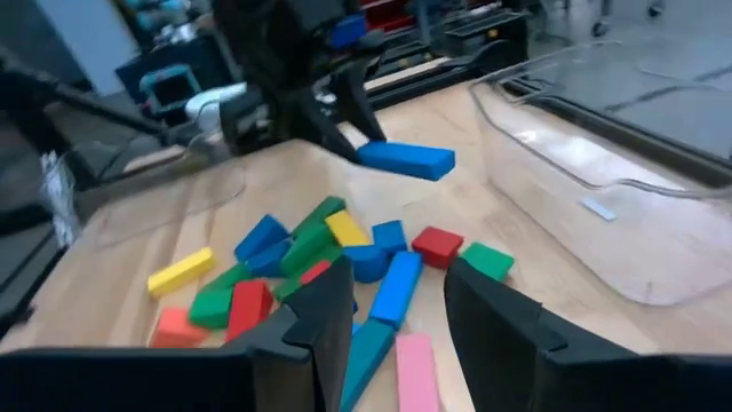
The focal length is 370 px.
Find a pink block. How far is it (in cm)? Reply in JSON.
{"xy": [415, 359], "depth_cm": 25.4}
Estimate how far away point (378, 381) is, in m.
0.26
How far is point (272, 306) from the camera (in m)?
0.35
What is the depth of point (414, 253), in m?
0.34
